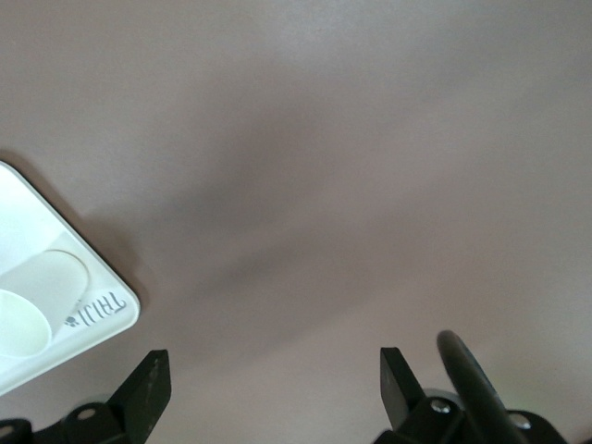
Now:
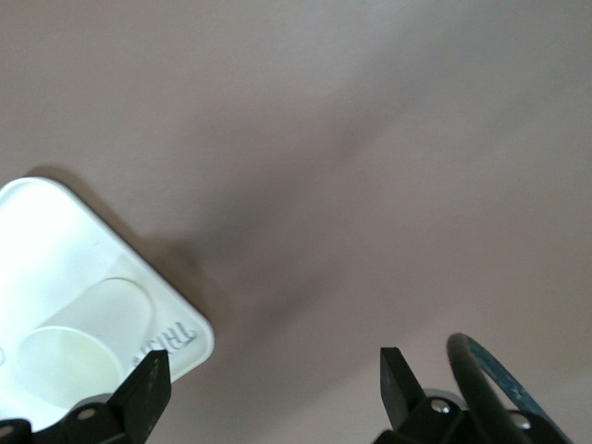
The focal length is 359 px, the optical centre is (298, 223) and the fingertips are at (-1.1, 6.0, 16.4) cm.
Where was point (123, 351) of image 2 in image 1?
[57, 313]
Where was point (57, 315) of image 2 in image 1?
[2, 277]
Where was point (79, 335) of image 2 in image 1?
[19, 298]
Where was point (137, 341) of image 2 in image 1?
[71, 305]
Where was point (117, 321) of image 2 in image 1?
[53, 288]
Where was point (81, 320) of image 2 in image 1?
[23, 284]
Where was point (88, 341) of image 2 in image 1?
[26, 303]
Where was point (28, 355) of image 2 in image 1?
out of view
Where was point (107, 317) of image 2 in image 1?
[44, 284]
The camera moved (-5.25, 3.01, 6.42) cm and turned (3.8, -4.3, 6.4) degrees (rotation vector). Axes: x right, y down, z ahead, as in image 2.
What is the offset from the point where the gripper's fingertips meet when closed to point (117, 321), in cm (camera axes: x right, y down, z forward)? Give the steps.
Same point in image 1: (53, 288)
Lens distortion: small, but the parallax is too slight for a reliable depth
Depth by eye ≈ 27.2 cm
Right of the camera = (x - centre x) · depth / focal length = (117 - 298) · 27.2 / 359 = -13.7 cm
Down from the camera = (y - centre y) · depth / focal length = (321 - 223) · 27.2 / 359 = 7.4 cm
Offset = (right, down, depth) - fingertips = (-13.7, 7.4, 27.2) - (-1.1, 6.0, 16.4) = (-12.6, 1.4, 10.8) cm
Is that point where the fingertips would close? no
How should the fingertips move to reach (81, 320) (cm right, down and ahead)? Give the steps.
Same point in image 1: (23, 284)
Lens distortion: small, but the parallax is too slight for a reliable depth
Depth by eye ≈ 25.2 cm
Right of the camera ≈ -15.4 cm
Down from the camera ≈ 6.9 cm
Offset = (right, down, depth) - fingertips = (-15.4, 6.9, 25.2) - (-1.1, 6.0, 16.4) = (-14.3, 0.9, 8.8) cm
Is that point where the fingertips would close? no
